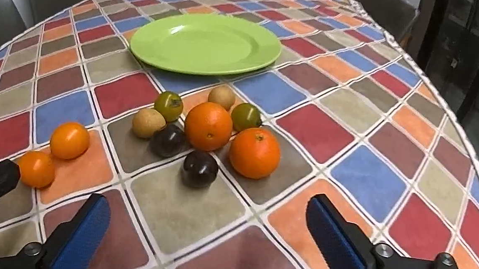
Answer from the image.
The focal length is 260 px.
How wide do my fingers need to spread to hold the small tan fruit at (147, 120) in millimetres? A rough figure will do. Number only. 28
Measure the straight-line distance from the small tan fruit at (147, 120) to the green plate at (184, 43). Answer in millimetres. A rough figure will do. Number only. 199
Would you say the green plate or the small tan fruit at (147, 120) is farther from the camera? green plate
